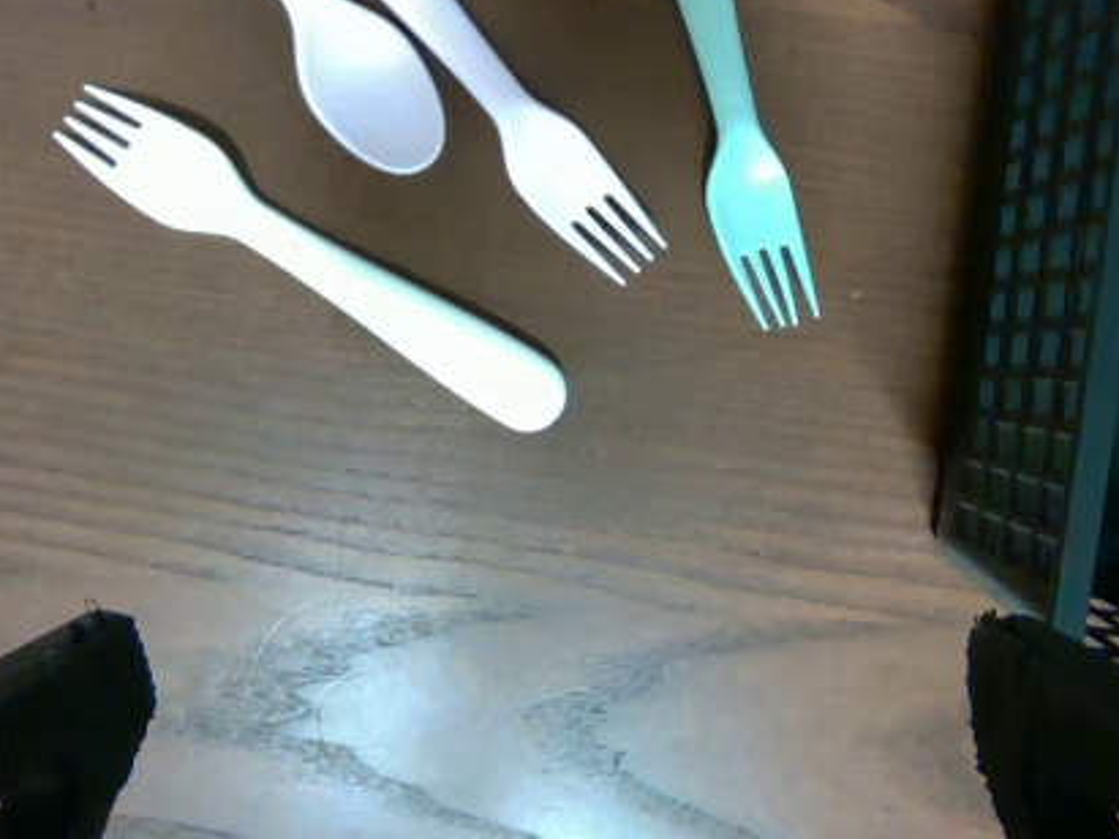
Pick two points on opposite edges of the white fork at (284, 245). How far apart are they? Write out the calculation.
Real size ≈ 15.8 cm
Endpoints: (75, 111), (554, 419)
Apparent size = sqrt((554 - 75)^2 + (419 - 111)^2) = 569 px
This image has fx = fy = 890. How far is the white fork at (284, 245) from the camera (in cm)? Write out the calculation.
Distance from the camera = focal length * real size / apparent size = 890 * 15.8 / 569 = 24.7 cm
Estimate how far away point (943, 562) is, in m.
0.269
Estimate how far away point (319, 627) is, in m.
0.252
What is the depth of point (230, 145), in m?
0.248
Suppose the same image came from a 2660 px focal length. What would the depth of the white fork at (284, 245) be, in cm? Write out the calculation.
Distance from the camera = focal length * real size / apparent size = 2660 * 15.8 / 569 = 73.9 cm
